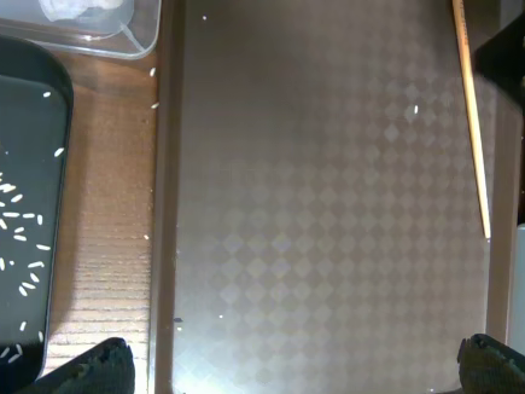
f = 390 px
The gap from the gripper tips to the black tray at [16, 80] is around 236 mm.
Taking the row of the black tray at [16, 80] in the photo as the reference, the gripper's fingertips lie below it.
